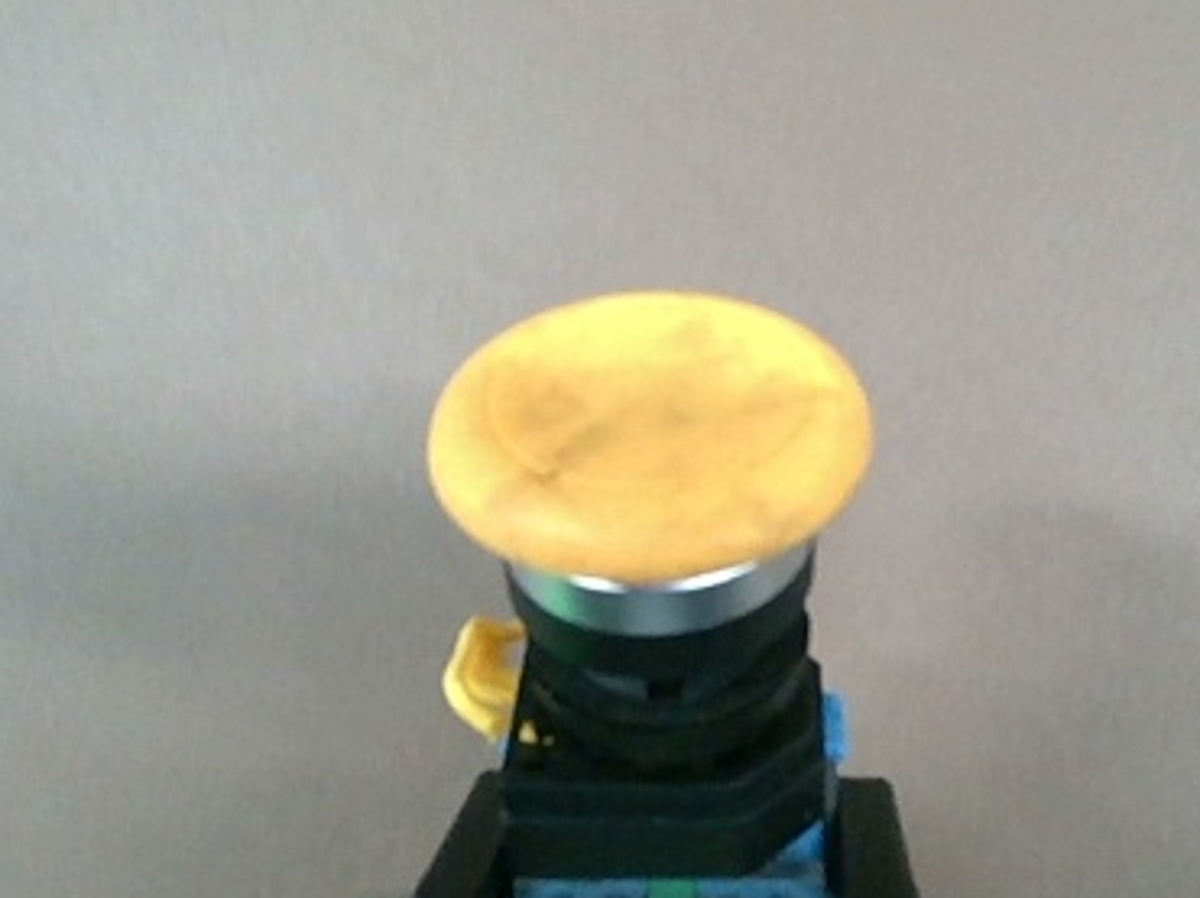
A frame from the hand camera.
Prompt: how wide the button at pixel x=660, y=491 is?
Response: Roughly 3.7 centimeters

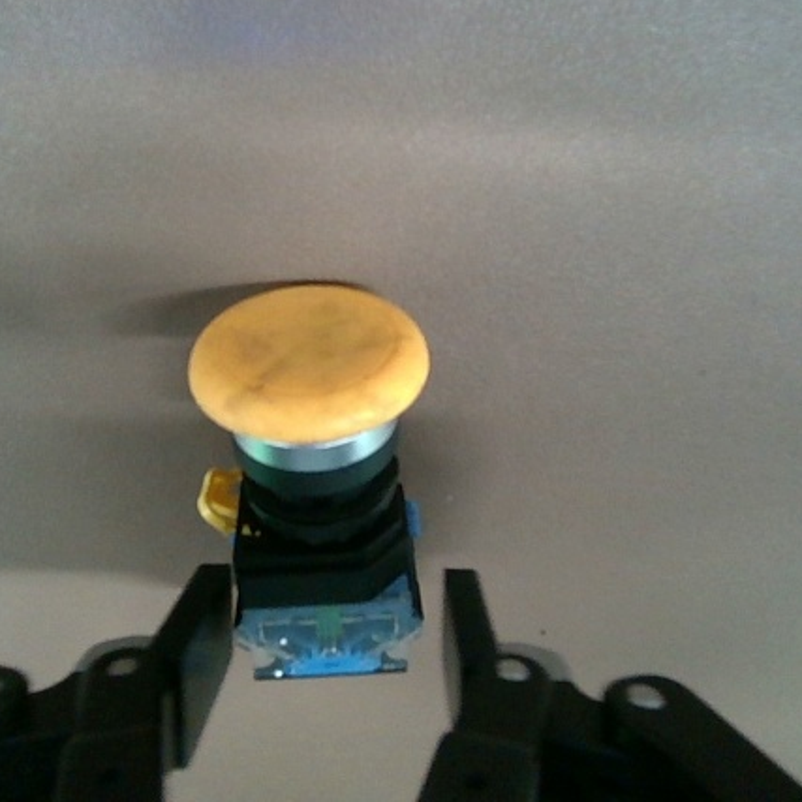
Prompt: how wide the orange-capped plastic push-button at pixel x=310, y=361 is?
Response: Roughly 3.7 centimeters

